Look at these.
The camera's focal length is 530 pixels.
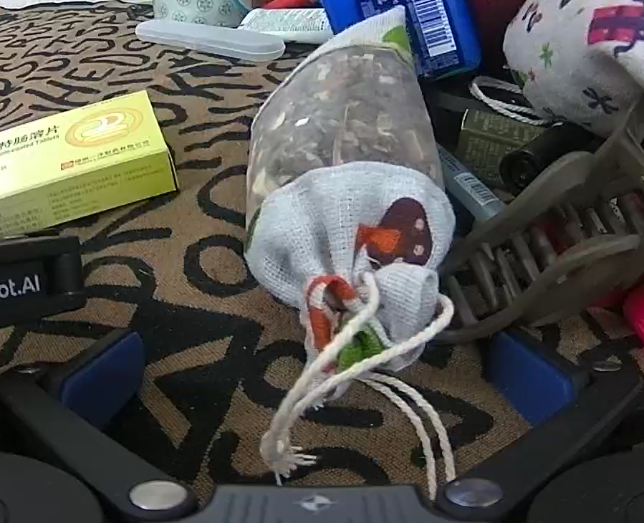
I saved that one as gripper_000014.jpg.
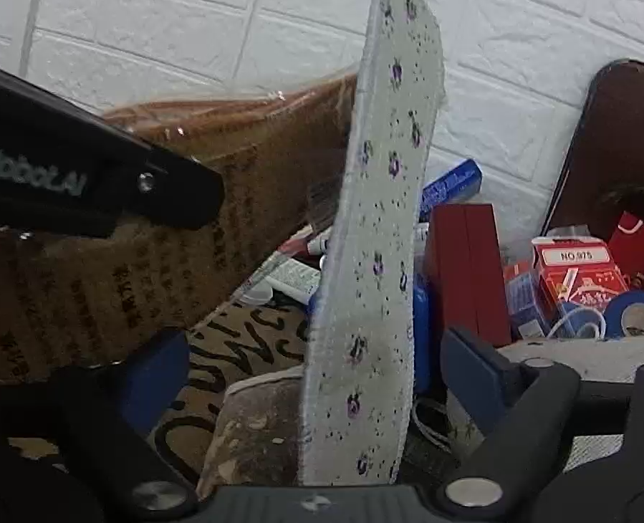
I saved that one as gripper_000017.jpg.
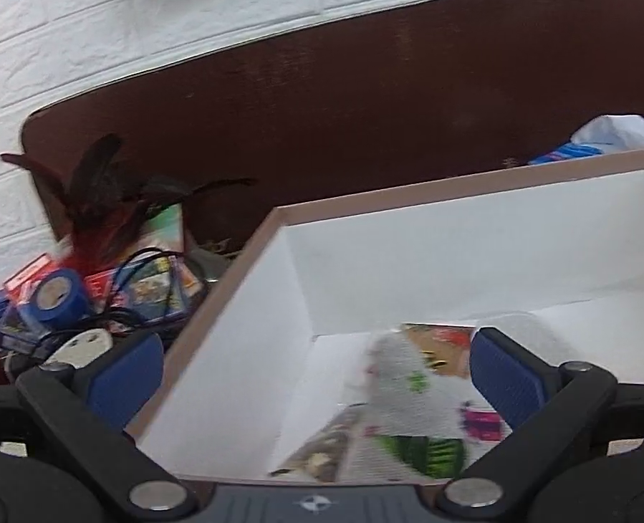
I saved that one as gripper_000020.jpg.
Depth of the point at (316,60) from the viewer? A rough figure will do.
about 0.54 m

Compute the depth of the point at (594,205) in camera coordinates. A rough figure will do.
about 0.35 m

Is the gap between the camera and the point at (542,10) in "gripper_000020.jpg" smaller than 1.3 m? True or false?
true

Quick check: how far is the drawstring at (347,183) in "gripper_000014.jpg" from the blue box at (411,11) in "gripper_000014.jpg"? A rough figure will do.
about 0.11 m

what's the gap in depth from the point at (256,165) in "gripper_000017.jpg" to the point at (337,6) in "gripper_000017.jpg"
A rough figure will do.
about 0.28 m

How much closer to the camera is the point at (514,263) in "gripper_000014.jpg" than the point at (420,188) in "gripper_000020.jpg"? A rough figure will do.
0.23 m

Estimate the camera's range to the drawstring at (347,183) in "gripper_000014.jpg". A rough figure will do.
about 0.13 m

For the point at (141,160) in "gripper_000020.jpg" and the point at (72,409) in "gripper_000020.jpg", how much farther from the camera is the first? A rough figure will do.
about 0.48 m

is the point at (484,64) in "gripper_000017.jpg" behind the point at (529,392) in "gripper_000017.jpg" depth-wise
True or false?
true

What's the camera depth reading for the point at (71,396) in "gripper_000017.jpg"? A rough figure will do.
about 0.08 m

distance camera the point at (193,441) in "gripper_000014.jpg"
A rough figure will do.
about 0.13 m

